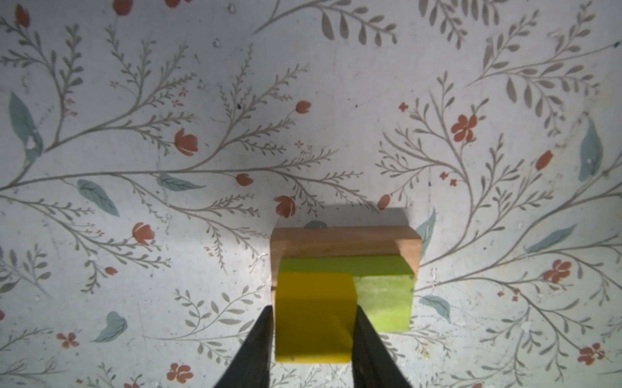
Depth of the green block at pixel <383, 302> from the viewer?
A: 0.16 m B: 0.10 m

B

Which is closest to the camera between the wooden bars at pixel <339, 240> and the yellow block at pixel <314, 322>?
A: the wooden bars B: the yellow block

B

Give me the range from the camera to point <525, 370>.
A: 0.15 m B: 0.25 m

A

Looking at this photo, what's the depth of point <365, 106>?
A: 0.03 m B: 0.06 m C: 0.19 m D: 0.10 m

D

